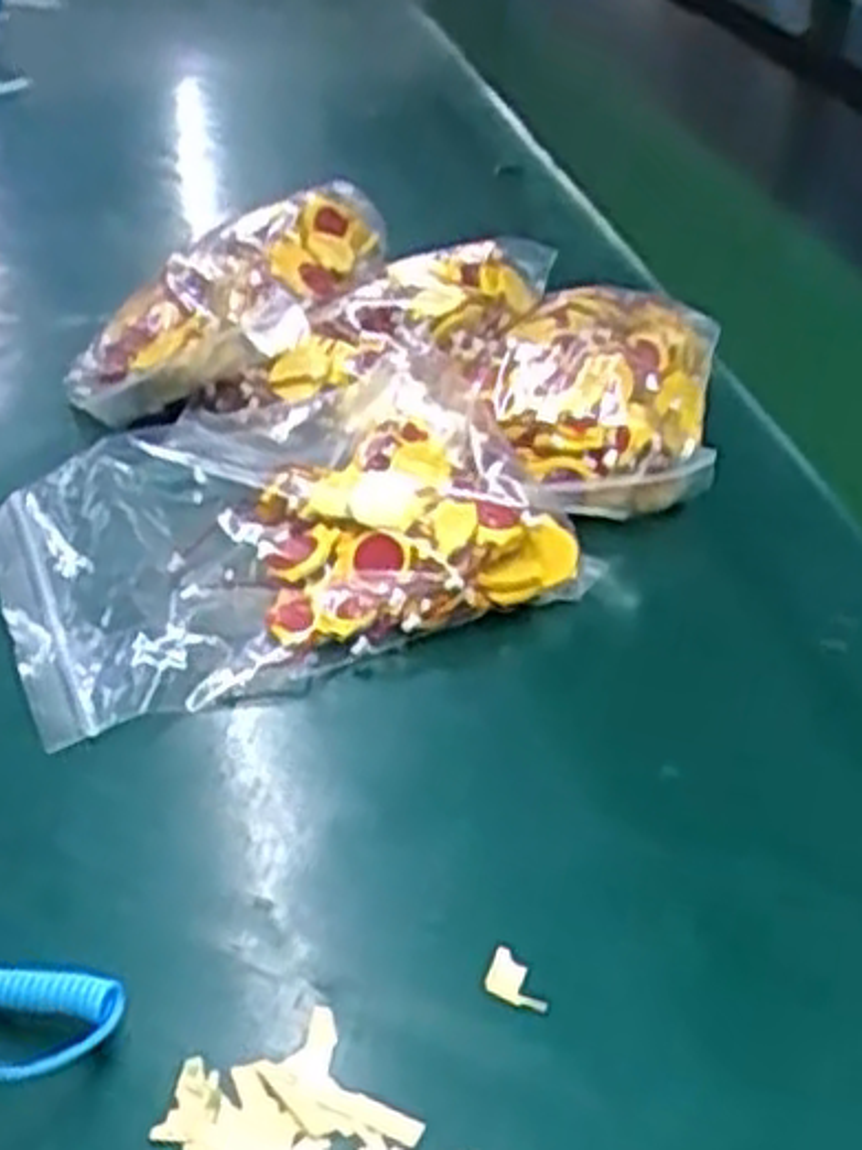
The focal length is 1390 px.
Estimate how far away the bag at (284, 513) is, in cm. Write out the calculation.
Edges: (14, 669), (570, 528)
Physical size ≈ 17.6 cm
Apparent size = √((570 - 14)² + (669 - 528)²) = 574 px
Distance from the camera = focal length × physical size / apparent size = 1390 × 17.6 / 574 = 42.6 cm
